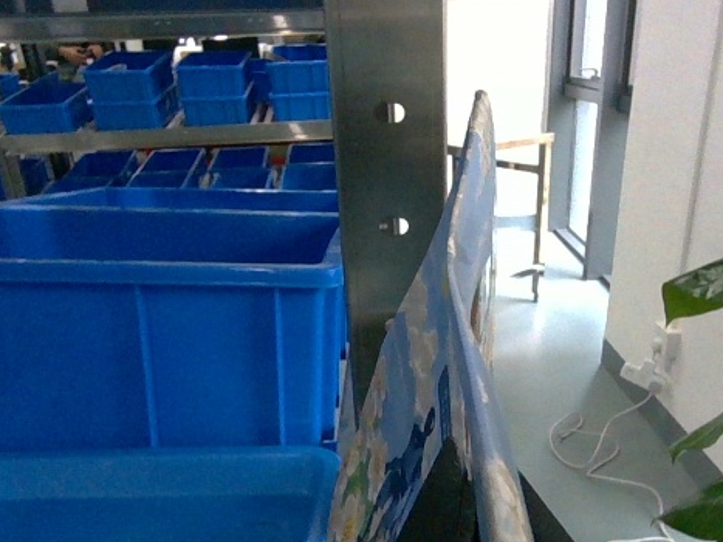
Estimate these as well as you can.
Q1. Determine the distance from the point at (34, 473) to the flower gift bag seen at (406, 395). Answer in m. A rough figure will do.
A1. Around 0.43 meters.

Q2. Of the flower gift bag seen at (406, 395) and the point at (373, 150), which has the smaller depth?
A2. The flower gift bag seen at (406, 395).

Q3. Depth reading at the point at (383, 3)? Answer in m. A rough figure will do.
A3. Around 0.25 meters.

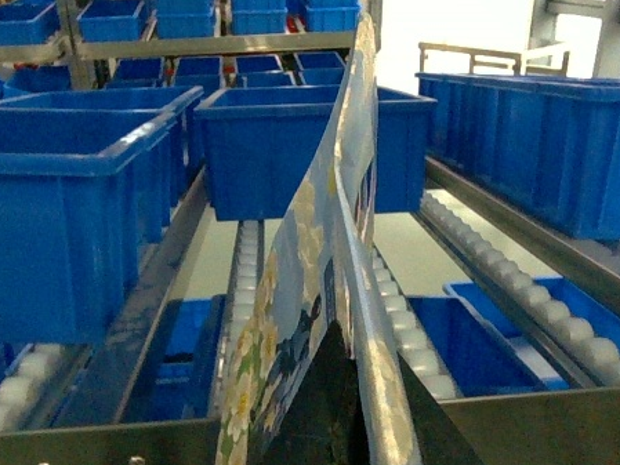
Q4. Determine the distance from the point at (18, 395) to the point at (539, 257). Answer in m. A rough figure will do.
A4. Around 0.55 meters.

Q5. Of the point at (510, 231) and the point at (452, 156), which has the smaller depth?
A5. The point at (510, 231).

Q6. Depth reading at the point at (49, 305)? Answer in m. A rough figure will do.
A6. Around 0.44 meters.

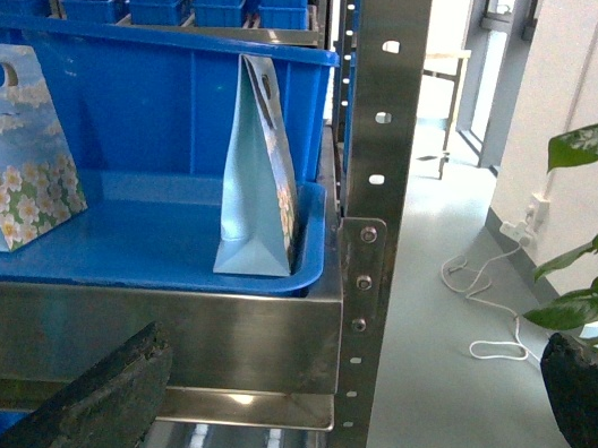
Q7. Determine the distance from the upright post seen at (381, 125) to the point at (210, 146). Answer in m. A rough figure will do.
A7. Around 0.22 meters.

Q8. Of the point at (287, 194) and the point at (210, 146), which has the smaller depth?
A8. The point at (287, 194).

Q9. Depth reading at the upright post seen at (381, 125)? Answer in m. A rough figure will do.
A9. Around 0.35 meters.

